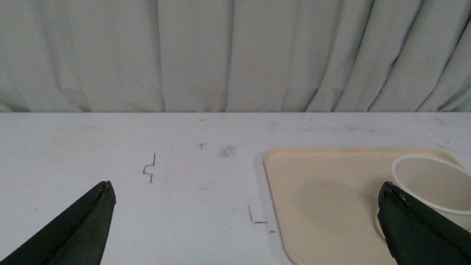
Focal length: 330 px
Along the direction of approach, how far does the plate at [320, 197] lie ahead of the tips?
about 25.2 cm
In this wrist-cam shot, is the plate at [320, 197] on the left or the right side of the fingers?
right
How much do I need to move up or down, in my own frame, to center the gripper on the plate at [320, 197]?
down: 25.1 cm
